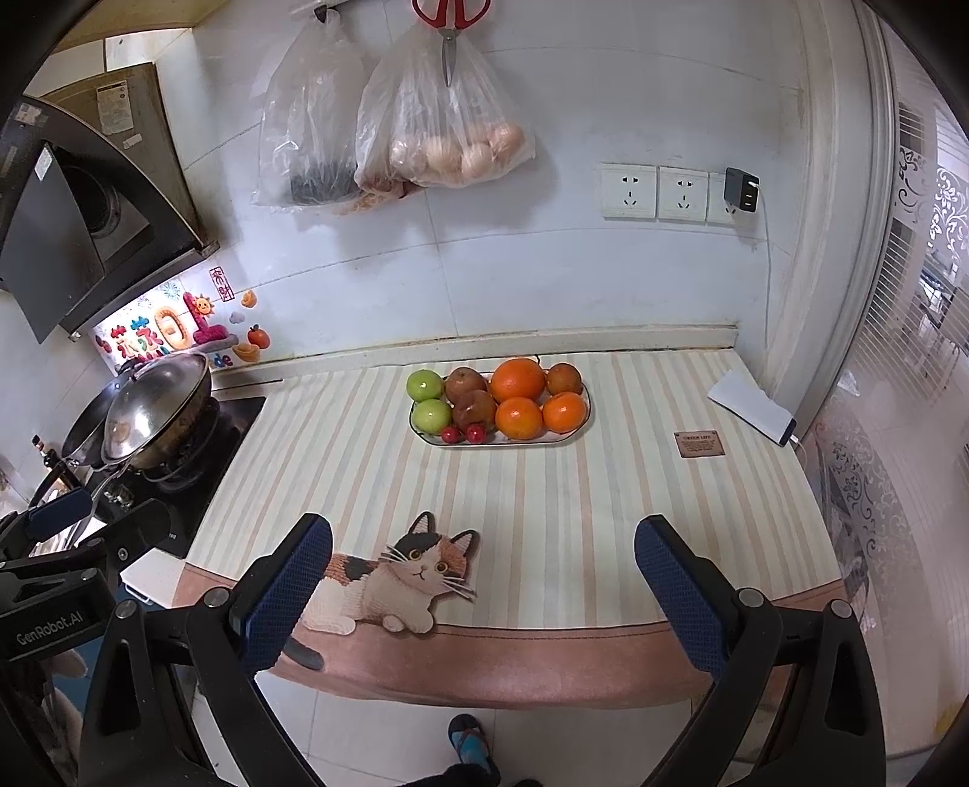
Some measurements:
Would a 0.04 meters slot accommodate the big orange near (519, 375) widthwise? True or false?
False.

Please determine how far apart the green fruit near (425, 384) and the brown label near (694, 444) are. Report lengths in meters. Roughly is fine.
That's roughly 0.42 meters.

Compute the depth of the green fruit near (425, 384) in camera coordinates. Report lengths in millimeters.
About 570 millimeters from the camera.

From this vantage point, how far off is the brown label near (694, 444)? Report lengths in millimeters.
Maybe 490 millimeters.

